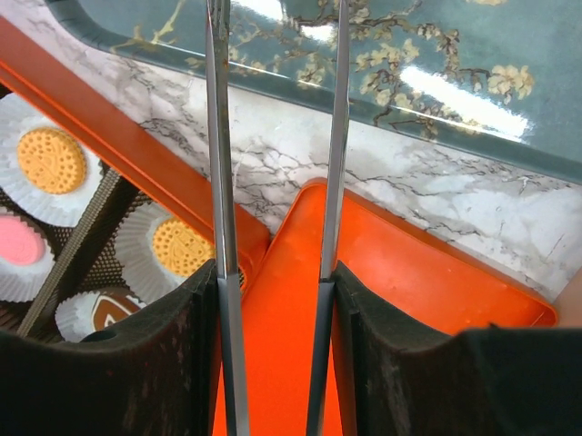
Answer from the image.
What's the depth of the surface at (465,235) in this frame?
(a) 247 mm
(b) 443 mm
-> a
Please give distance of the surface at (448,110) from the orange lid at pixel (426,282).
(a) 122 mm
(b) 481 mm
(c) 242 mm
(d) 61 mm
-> a
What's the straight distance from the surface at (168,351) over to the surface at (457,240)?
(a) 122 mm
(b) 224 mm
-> b
